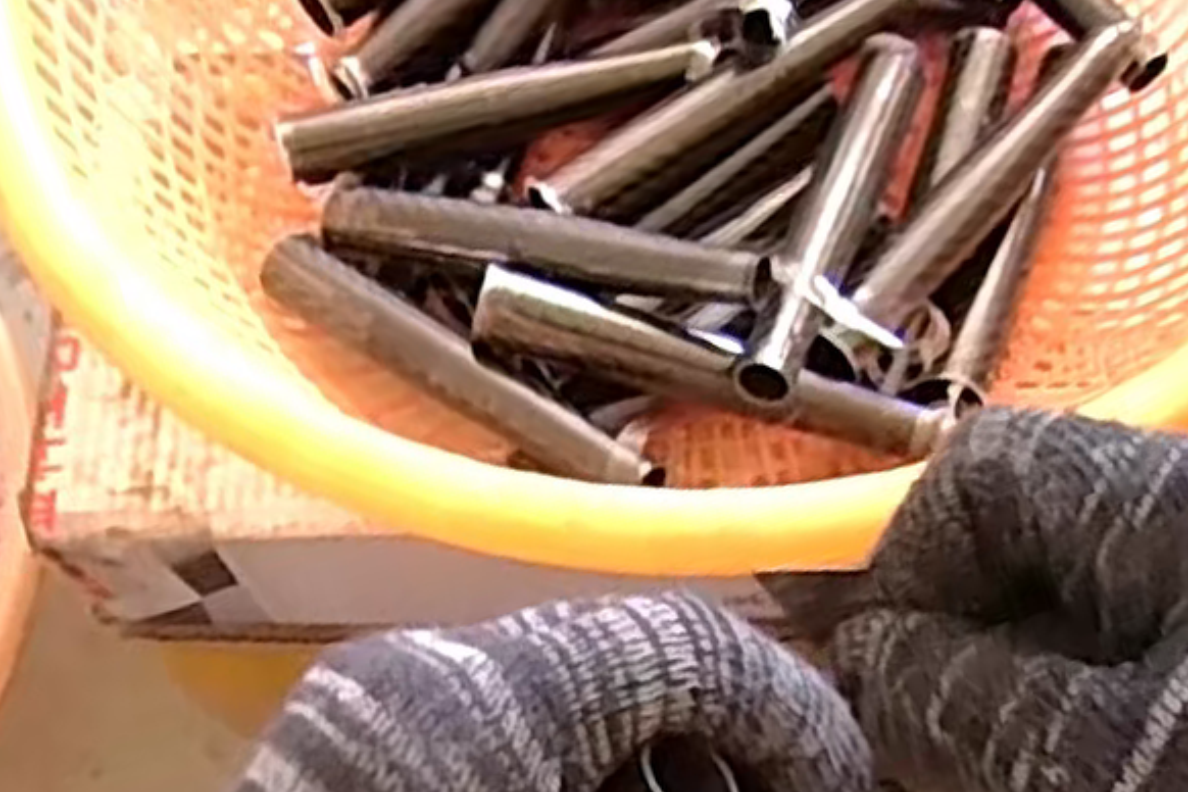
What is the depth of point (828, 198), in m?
0.431
